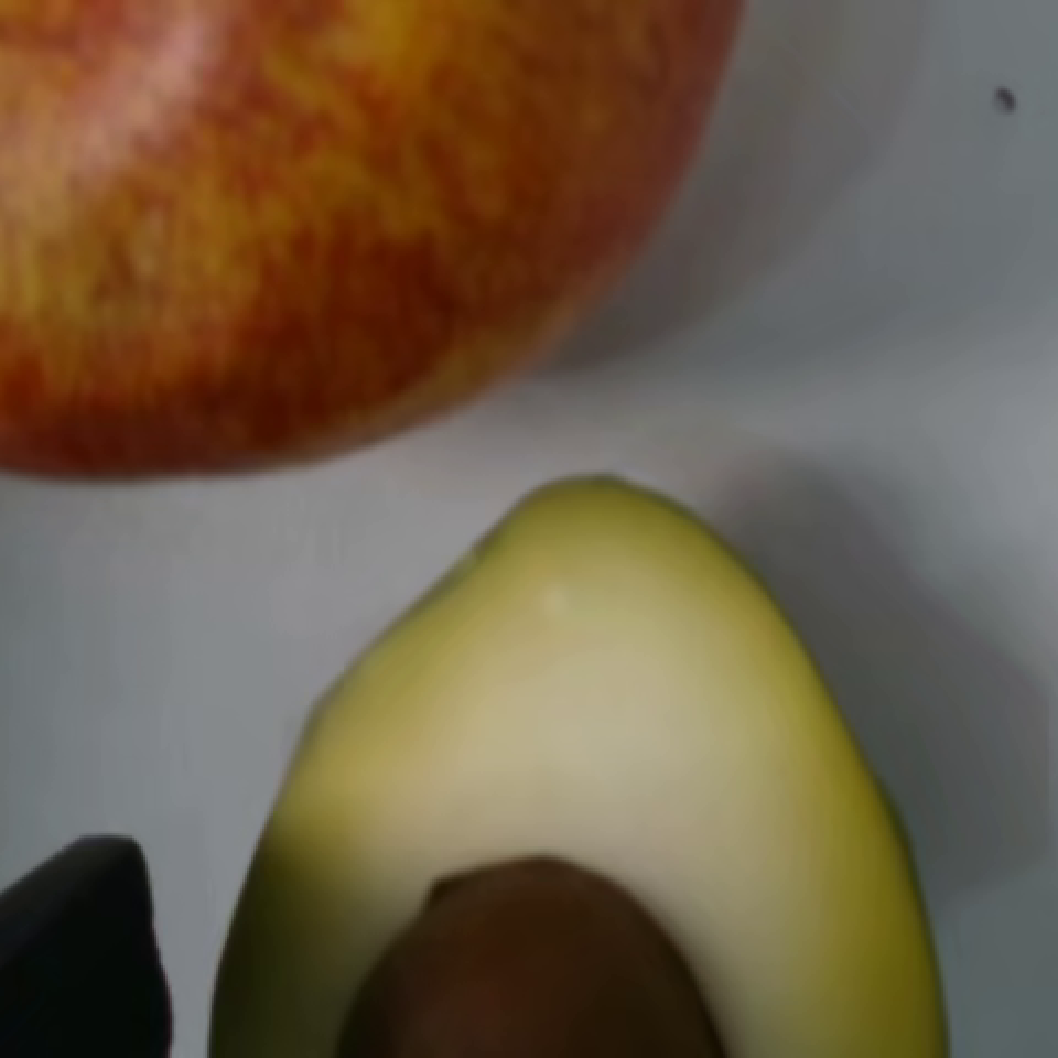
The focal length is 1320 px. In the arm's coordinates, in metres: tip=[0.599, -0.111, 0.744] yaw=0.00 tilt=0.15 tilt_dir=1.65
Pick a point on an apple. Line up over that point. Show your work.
Apple: at (254, 199)
Spot straight below the gripper: (672, 878)
Offset right in the image ≈ -0.023 m
Offset up in the image ≈ 0.058 m
Image right, in the arm's axes = (cos(yaw), sin(yaw)) = (cos(0.00), sin(0.00)) = (1.000, 0.000)
Image up, in the arm's axes = (-sin(yaw), cos(yaw)) = (0.000, 1.000)
Move = offset right × image right + offset up × image up = -0.023 × (1.000, 0.000) + 0.058 × (0.000, 1.000) = (-0.023, 0.058) m
New position = tip + move = (0.599, -0.111) + (-0.023, 0.058) = (0.576, -0.053) m
Distance to move = √((-0.023)² + 0.058²) = 0.062 m
Lined up already (within 0.02 m)? 0.062 ≥ 0.02, so no
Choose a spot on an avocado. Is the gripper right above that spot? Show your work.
Avocado: at (585, 752)
Spot straight below the gripper: (672, 878)
Offset right in the image ≈ -0.008 m
Offset up in the image ≈ 0.012 m
Image right, in the arm's axes = (cos(yaw), sin(yaw)) = (cos(0.00), sin(0.00)) = (1.000, 0.000)
Image up, in the arm's axes = (-sin(yaw), cos(yaw)) = (0.000, 1.000)
Move = offset right × image right + offset up × image up = -0.008 × (1.000, 0.000) + 0.012 × (0.000, 1.000) = (-0.008, 0.012) m
New position = tip + move = (0.599, -0.111) + (-0.008, 0.012) = (0.591, -0.099) m
Distance to move = √((-0.008)² + 0.012²) = 0.014 m
Lined up (within 0.02 m)? 0.014 < 0.02, so yes
